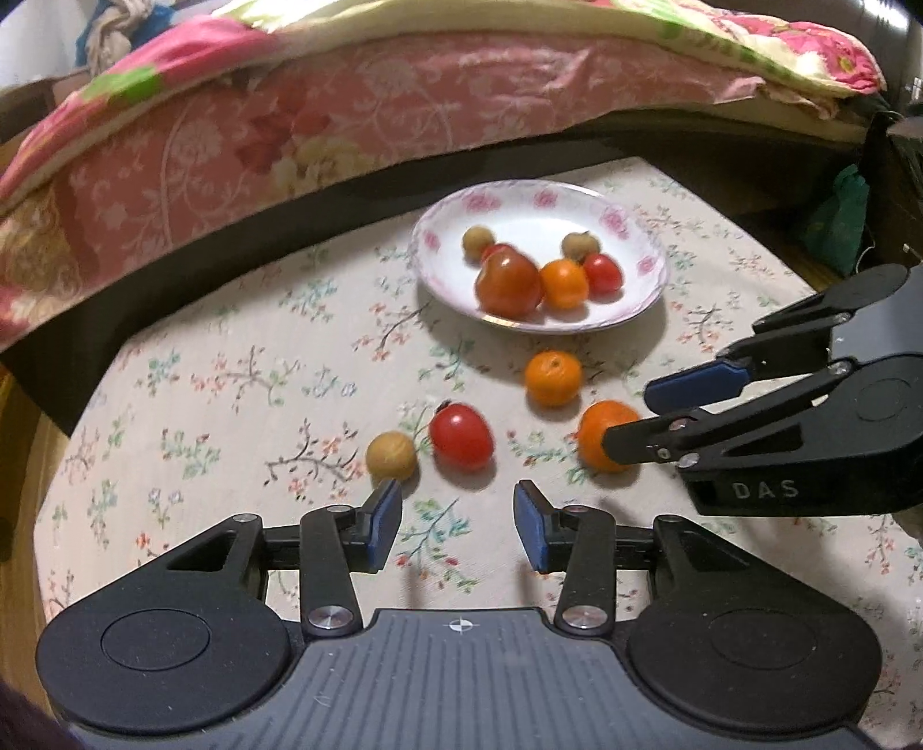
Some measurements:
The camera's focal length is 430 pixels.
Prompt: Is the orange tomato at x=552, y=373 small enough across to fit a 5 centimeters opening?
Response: yes

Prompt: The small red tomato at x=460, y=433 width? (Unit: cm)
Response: 3.4 centimeters

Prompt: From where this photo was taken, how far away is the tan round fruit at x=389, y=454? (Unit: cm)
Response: 20.5 centimeters

